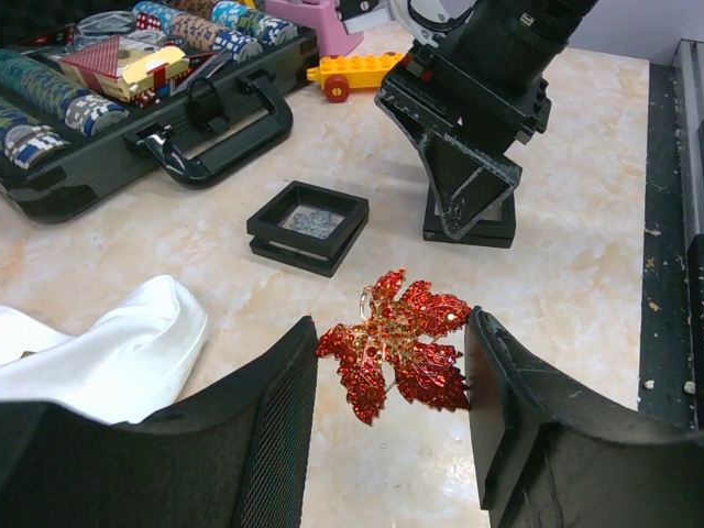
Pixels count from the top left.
- Where along the depth axis is the point at [483, 294], counting from the camera?
- about 33.2cm
- Checking: how far is the point at [356, 380] from my camera right now?
- about 13.5cm
- How far is the point at [527, 175] away from the point at [483, 294]?
- about 14.9cm
- Kindly provide the distance between the point at [356, 380] and the point at [8, 54].
- about 51.7cm
- Which is more close to camera, the point at [436, 308] or the point at [563, 223]?
- the point at [436, 308]
- Tell me how far into the scene the point at [527, 175] sits, measured from the camera.
- about 41.8cm
- How far into the scene is the point at [564, 404], counting from the camera?
- about 7.6cm
